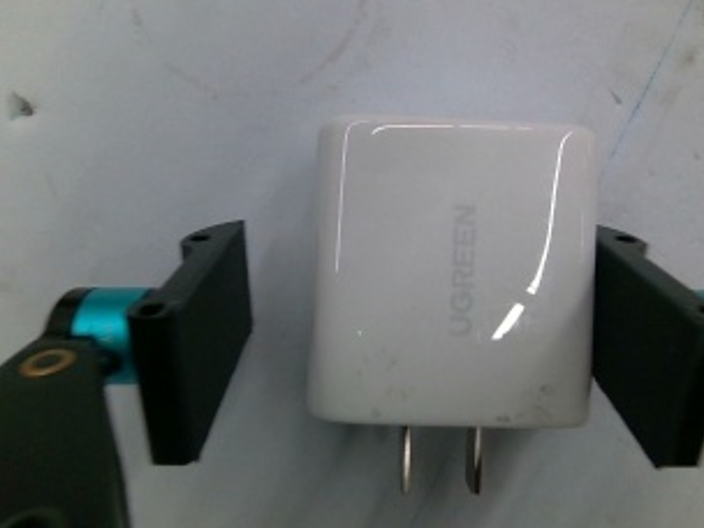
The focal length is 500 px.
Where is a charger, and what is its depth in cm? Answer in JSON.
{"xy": [455, 318], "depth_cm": 7.9}
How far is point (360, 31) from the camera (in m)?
0.107
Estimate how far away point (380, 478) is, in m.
0.105
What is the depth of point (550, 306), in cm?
7.9
